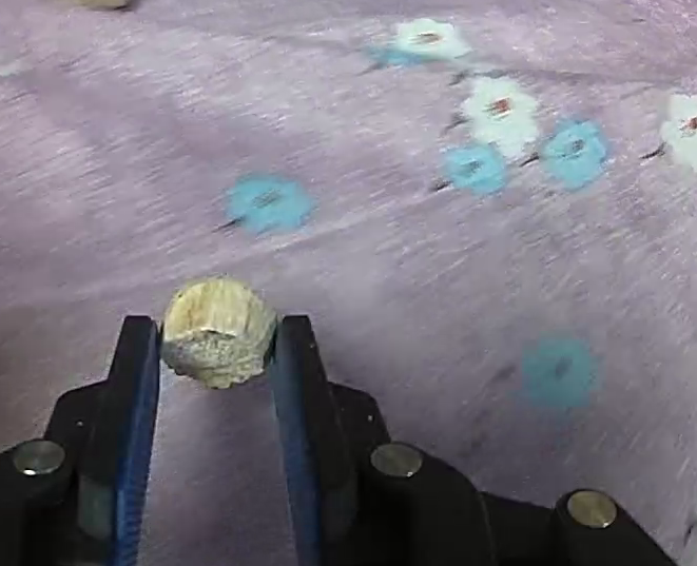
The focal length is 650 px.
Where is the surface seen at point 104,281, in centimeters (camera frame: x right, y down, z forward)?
(-6.3, 0.1, 16.1)

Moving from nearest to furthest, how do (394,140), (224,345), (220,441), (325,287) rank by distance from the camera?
(224,345), (220,441), (325,287), (394,140)

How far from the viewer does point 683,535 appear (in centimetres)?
13.1

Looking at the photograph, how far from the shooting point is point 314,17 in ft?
0.73

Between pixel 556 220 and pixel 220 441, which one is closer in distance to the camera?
pixel 220 441

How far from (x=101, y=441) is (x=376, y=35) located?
0.17 meters

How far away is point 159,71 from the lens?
198mm

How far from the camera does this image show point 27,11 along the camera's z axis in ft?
0.70

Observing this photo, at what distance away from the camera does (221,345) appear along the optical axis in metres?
0.12

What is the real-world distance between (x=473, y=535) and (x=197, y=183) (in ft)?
0.44

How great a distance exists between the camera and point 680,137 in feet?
0.57

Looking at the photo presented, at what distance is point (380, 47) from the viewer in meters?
0.20

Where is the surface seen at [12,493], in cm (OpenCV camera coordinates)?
(-3.9, 2.7, 6.8)

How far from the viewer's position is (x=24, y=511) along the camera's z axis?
0.07 meters

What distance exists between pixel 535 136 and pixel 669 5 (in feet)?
0.36

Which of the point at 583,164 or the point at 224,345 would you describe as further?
the point at 583,164

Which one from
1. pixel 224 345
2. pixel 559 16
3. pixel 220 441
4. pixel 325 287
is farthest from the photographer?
pixel 559 16

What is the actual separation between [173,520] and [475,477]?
6.6cm

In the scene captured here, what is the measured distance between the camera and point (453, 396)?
15.2 cm

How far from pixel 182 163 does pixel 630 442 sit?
0.14m

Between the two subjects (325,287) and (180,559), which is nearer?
(180,559)

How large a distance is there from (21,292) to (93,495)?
0.10m

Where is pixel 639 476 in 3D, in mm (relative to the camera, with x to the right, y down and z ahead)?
(71, 48, 140)
